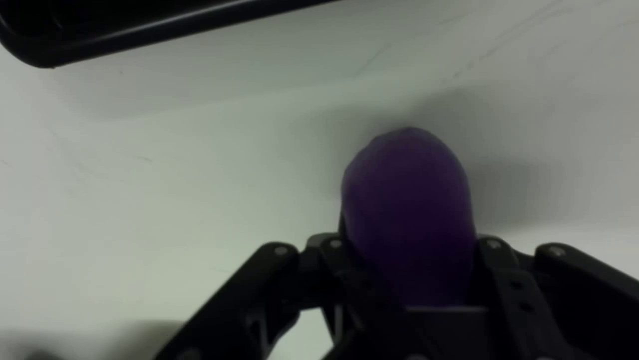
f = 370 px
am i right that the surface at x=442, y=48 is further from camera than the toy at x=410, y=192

yep

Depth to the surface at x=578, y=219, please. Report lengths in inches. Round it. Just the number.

6

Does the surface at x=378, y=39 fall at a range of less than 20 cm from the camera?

yep

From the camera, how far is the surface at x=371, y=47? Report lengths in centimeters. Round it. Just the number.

16

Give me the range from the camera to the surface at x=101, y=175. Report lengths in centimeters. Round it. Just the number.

23

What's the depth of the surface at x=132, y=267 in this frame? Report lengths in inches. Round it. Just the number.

10

